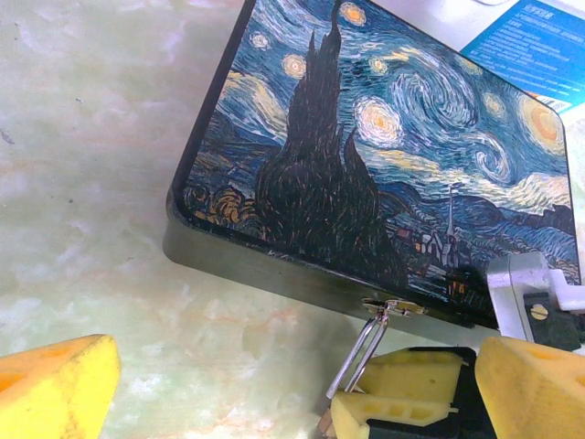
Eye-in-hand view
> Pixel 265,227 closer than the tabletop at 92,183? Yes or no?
yes
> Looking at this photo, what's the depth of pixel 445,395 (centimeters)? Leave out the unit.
19.1
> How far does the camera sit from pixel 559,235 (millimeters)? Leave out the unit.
225
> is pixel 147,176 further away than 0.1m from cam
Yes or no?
yes
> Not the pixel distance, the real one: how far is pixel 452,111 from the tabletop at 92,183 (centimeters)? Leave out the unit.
22.2
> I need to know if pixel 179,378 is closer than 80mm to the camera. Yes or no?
no
